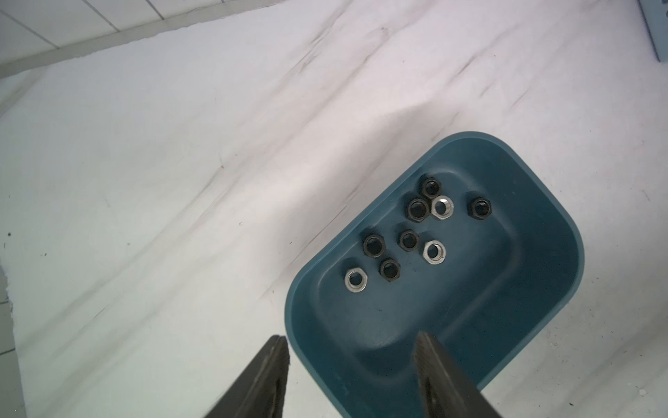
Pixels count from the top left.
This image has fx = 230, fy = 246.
If one arm comes in from the left edge of the photo and another from the right, which arm is farther from the small silver nut at (442, 203), left or right?
left
Should a rope on the small silver nut at (442, 203) be pulled leftwards to centre it in the frame?
yes
